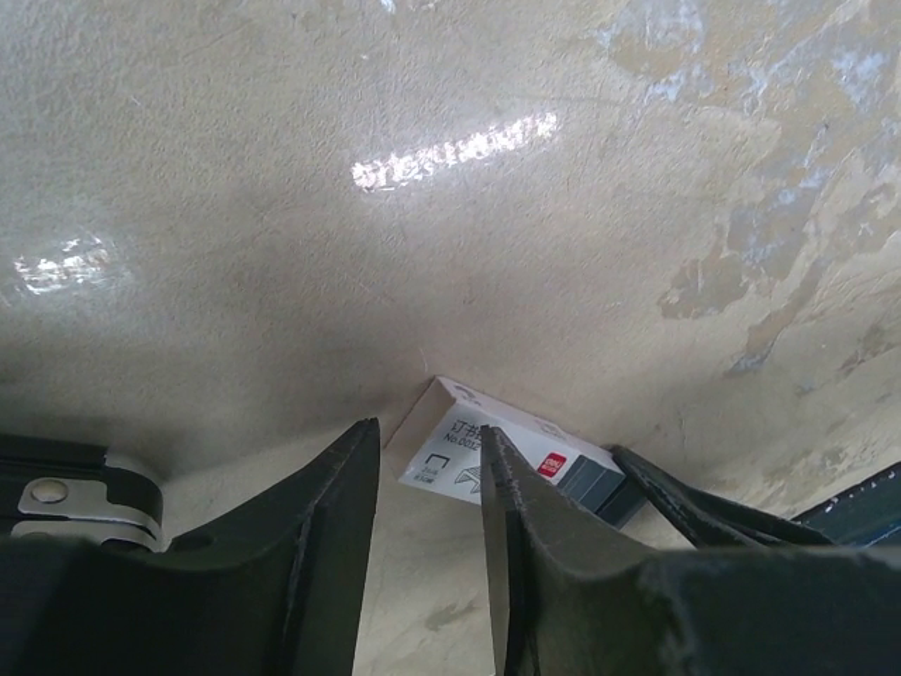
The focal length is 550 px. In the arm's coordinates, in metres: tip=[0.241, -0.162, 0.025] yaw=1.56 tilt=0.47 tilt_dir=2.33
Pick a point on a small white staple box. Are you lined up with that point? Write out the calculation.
Small white staple box: at (432, 454)
Where the gripper would land: (423, 422)
Error right in the image ≈ 0.002 m
Error up in the image ≈ -0.010 m
Image right, in the arm's axes = (cos(yaw), sin(yaw)) = (cos(1.56), sin(1.56)) = (0.011, 1.000)
Image up, in the arm's axes = (-sin(yaw), cos(yaw)) = (-1.000, 0.011)
Move = error right · image right + error up · image up = 0.002 · (0.011, 1.000) + (-0.010) · (-1.000, 0.011) = (0.010, 0.002) m
Goal = tip + move = (0.241, -0.162) + (0.010, 0.002) = (0.251, -0.160) m
Distance to move = √(0.010² + 0.002²) = 0.010 m
Lined up (within 0.02 m)? 0.010 < 0.02, so yes
